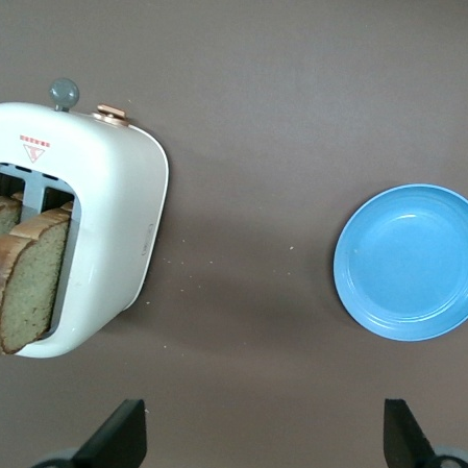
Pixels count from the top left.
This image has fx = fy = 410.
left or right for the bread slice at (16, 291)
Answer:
Left.
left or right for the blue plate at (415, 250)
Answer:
Right.
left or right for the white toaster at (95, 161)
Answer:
Left.
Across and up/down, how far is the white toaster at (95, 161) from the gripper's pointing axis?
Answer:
15.3 centimeters left, 12.4 centimeters up.
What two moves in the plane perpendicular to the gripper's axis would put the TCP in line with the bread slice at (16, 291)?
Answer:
19.3 centimeters left, 2.4 centimeters up.
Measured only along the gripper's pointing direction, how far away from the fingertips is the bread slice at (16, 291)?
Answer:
Roughly 13.3 centimeters.
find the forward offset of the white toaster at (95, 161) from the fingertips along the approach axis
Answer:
Roughly 17.9 centimeters.
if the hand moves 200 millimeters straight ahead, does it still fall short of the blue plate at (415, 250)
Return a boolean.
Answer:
True
